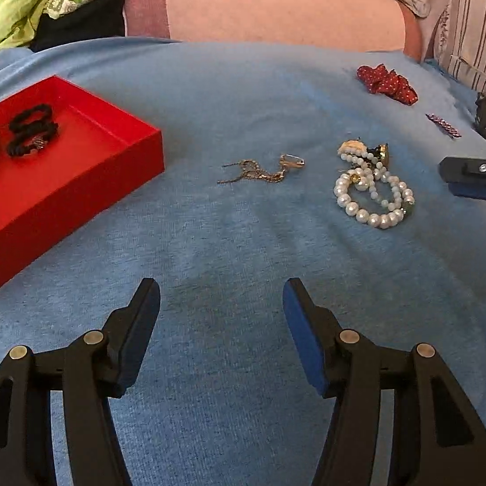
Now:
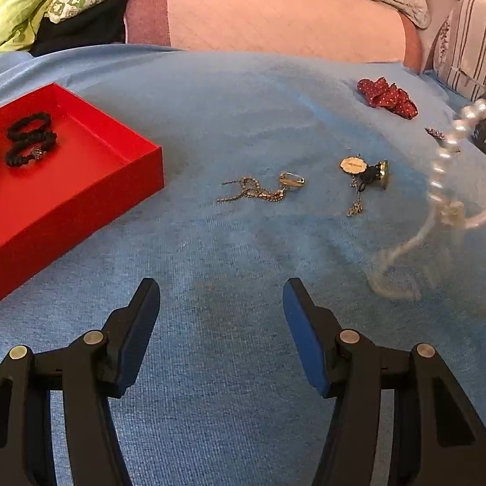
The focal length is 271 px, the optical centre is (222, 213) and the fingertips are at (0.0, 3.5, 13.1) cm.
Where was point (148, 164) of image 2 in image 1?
[149, 148]
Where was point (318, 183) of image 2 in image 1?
[318, 165]
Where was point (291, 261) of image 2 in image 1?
[293, 239]
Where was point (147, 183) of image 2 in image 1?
[148, 166]
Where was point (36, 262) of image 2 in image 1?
[37, 246]
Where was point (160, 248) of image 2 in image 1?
[161, 228]
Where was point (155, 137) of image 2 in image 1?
[157, 123]
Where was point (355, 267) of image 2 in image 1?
[357, 245]
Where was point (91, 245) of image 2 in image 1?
[92, 227]
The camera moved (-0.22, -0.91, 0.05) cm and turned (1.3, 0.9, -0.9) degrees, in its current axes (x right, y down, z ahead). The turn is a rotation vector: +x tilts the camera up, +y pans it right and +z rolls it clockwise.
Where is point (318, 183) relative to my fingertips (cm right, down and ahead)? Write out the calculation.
Same point in image 1: (318, 165)
Lens distortion: too large to triangulate
Depth by eye ~ 21.2 cm
Right of the camera ~ 7.9 cm
Down from the camera ~ -2.5 cm
Offset = (right, down, depth) - fingertips = (7.9, -2.5, 21.2) - (0.0, 3.5, 13.1) = (7.9, -6.0, 8.1) cm
Would the fingertips close on that exact spot? no
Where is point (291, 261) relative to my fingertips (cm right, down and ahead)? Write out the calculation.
Same point in image 1: (293, 239)
Lens distortion: small
Corrected for the turn = (293, 239) rotated by (-1.3, -0.9, 0.9) degrees = (288, 246)
Disparity in y = 246 - 261 = -15 px
Pixels from centre = 246 - 213 = 33 px
Depth = (focal length * move down - pixels from centre * move ahead) / disparity = (271 * (-0.91) - 33 * 0.05) / (-15) = (-246.61 - 1.65) / (-15) = -248.26 / (-15) = 16.6 cm
Right of the camera ~ 4.4 cm
Down from the camera ~ 3.0 cm
Offset = (right, down, depth) - fingertips = (4.4, 3.0, 16.6) - (0.0, 3.5, 13.1) = (4.4, -0.5, 3.5) cm
Would the fingertips close on that exact spot? no
